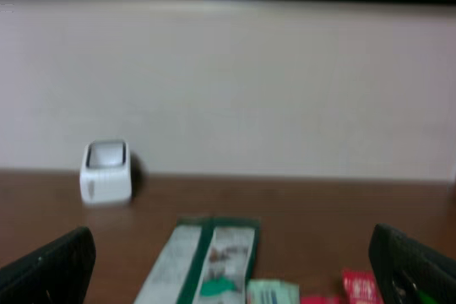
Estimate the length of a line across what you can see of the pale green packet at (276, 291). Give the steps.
Physical span ≈ 6.0 cm
Opposite edges: (247, 291), (299, 291)
Span in pixels = 299 − 247 = 52 px
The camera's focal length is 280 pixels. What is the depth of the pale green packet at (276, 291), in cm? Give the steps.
Distance from the camera = focal length × physical span ÷ span in pixels = 280 × 6.0 ÷ 52 = 32.3 cm
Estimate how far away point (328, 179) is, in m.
0.649
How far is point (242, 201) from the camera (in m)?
0.546
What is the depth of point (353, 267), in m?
0.384
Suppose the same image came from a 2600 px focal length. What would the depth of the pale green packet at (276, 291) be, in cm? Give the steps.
Distance from the camera = focal length × physical span ÷ span in pixels = 2600 × 6.0 ÷ 52 = 300.0 cm
